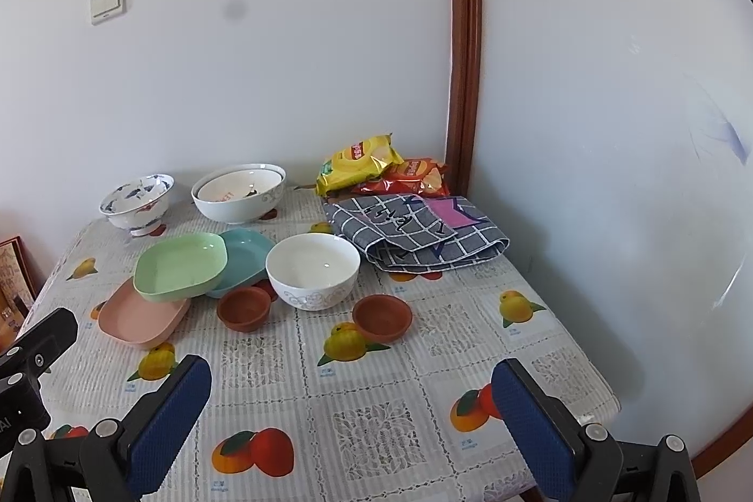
Work out how far the white bowl @ 311,268 is from the camera's viewpoint. I need it in m. Format: JSON
Answer:
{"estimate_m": 0.473}
Let's figure out how wide the white bowl @ 311,268 is. I need it in m. Format: JSON
Answer:
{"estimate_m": 0.118}
Quick check: how far is the white bowl @ 311,268 from the pink plate @ 138,321, in m? Format: JSON
Answer:
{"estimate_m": 0.273}
